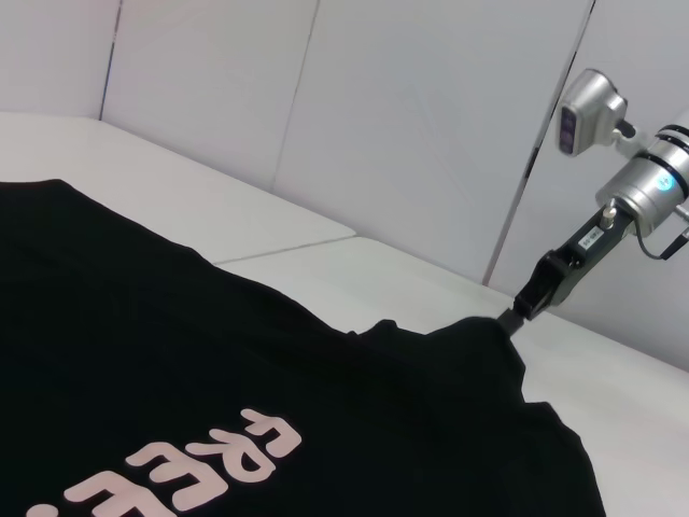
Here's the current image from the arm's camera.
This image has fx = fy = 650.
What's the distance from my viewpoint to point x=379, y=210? about 95.8 cm
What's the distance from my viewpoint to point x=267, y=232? about 84.1 cm
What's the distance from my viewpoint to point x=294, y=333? about 56.0 cm
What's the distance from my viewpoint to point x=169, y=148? about 112.1 cm
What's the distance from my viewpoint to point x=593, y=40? about 79.1 cm
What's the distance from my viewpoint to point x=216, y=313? about 55.8 cm
